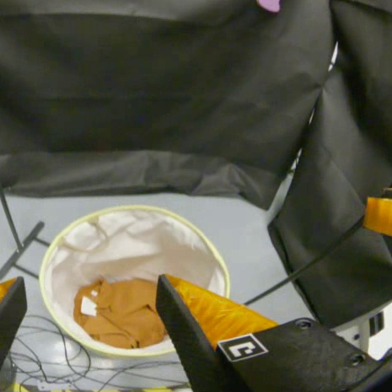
### distance from camera to the spot at pixel 294,265, in inches? A rough figure will do.
It's about 42 in away.

### distance the brown clothes near 121,313 and the spot at pixel 294,265
(Unit: inches) A rough figure will do.
The distance is about 30 in.

### Tell which is farther away: the round laundry hamper near 55,255 or the brown clothes near 121,313.
That would be the brown clothes.

### Please tell me the depth of the spot at pixel 173,49 as seen from the camera. (Unit: inches) A rough figure will do.
Around 30 in.

